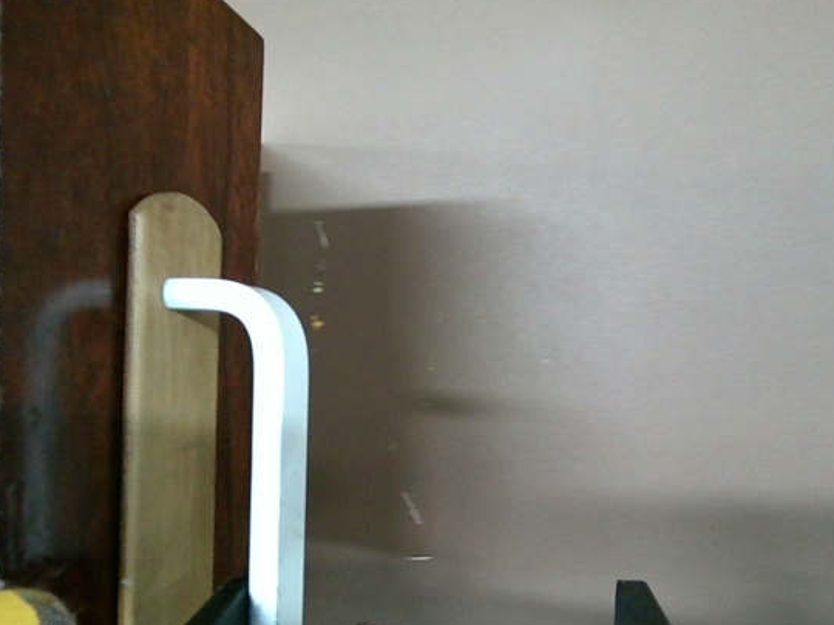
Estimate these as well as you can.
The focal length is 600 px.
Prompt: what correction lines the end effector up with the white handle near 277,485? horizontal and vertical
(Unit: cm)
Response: Translate 3.6cm left and 3.8cm up.

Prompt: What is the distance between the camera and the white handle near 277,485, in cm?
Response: Somewhere near 13.7cm.

